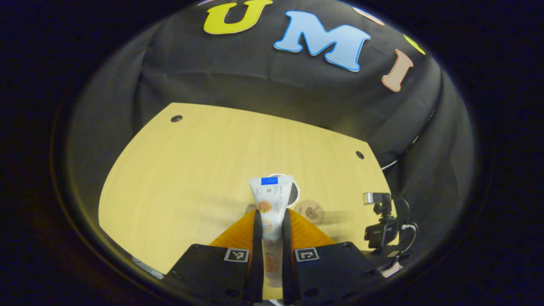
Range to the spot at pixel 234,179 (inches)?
14.5

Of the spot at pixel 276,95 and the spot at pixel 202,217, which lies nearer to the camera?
spot at pixel 202,217

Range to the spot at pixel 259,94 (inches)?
23.4

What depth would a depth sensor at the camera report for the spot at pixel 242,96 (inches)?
23.9

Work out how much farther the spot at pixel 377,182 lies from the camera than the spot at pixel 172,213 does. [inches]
9.5

